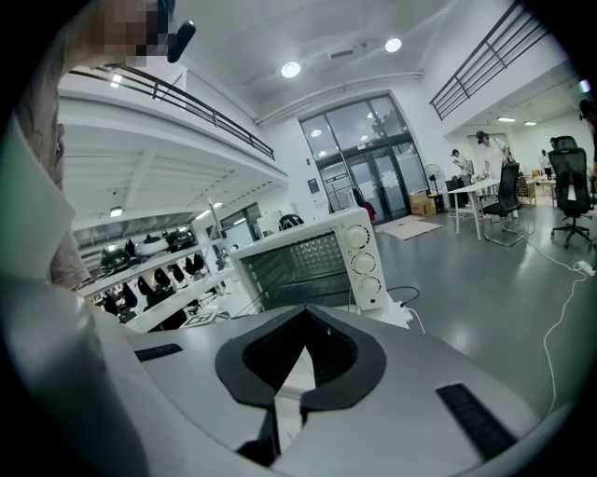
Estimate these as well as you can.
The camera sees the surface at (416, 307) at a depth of 40.8 in.
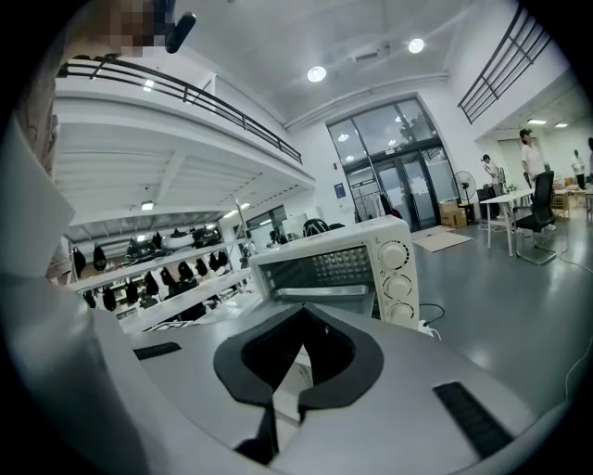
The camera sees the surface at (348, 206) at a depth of 158.4 in.
